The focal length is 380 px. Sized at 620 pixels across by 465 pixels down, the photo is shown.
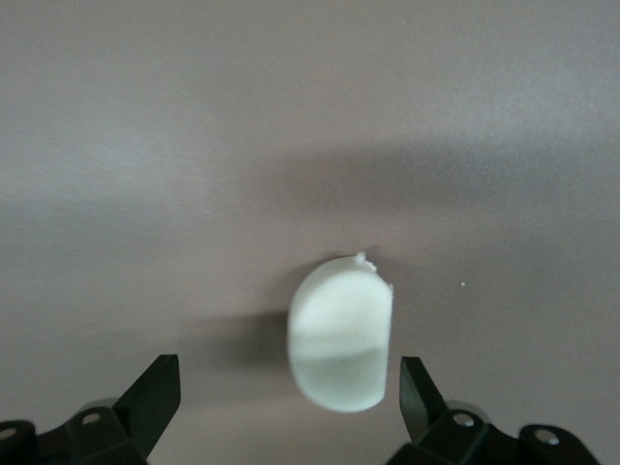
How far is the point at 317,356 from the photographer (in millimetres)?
151

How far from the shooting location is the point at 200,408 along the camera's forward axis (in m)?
0.186

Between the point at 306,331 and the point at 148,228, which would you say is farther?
the point at 148,228

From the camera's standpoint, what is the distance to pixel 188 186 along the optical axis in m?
0.169

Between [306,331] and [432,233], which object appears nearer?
[306,331]

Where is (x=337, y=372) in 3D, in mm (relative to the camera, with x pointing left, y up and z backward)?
(-10, -55, -151)

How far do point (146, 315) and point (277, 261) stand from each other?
6.8cm

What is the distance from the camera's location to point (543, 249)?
7.14 inches

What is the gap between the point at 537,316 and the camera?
187 millimetres

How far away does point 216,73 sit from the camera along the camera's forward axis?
6.36 inches

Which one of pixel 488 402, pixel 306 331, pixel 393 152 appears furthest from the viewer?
pixel 488 402

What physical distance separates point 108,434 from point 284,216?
10.6 cm

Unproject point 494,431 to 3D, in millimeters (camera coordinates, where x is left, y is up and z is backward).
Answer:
(-51, -55, -105)

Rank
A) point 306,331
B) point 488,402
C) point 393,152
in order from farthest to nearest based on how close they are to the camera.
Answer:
1. point 488,402
2. point 393,152
3. point 306,331

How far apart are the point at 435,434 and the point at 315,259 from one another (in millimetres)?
95

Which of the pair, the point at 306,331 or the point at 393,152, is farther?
the point at 393,152

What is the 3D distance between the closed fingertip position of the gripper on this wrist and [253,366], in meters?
0.028

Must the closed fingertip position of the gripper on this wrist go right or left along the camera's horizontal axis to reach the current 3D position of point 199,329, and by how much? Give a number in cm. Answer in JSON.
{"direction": "left", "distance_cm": 4.4}

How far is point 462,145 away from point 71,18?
177 millimetres

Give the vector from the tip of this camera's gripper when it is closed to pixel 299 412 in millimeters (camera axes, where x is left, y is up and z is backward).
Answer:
(-4, -27, -25)

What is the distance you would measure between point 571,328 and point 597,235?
0.048 m

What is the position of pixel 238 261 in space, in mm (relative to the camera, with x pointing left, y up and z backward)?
(35, -11, -175)

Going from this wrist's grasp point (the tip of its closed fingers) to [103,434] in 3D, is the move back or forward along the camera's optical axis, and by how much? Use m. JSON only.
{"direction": "back", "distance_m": 0.068}

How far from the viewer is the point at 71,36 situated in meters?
0.156

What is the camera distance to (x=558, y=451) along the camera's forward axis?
9.1 cm

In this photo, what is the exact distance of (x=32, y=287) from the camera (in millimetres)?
173

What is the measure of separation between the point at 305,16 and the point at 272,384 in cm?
17.0
